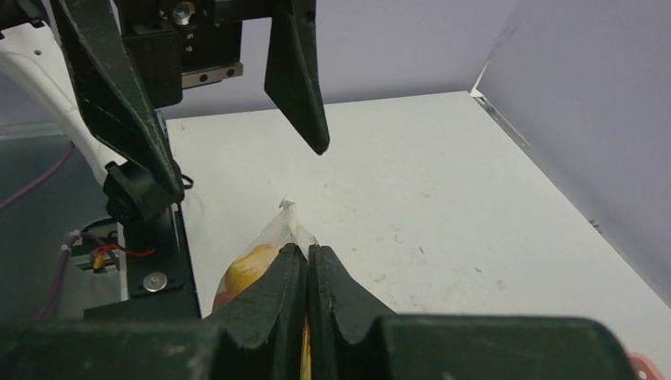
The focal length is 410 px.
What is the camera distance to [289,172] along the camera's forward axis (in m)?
0.717

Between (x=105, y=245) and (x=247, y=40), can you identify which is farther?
(x=247, y=40)

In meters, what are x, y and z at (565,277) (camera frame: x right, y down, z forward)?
(0.371, 0.141, 0.664)

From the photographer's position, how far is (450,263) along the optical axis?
2.104 feet

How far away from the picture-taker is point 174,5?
22.5 centimetres

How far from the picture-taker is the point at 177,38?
9.05 inches

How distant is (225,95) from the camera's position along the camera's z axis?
0.787m

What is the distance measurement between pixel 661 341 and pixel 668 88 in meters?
0.388

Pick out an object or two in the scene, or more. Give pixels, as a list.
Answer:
- bag (288, 220)

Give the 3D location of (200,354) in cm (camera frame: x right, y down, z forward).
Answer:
(-1.2, 1.5, 3.5)

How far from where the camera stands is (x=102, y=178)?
47.5 cm

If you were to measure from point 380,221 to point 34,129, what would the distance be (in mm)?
624

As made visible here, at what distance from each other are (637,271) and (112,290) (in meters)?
0.836

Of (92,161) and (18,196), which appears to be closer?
(92,161)

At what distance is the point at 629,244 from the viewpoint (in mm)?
739

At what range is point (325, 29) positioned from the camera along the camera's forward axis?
76.9 centimetres

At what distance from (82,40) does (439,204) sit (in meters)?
0.634

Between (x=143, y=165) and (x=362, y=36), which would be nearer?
(x=143, y=165)
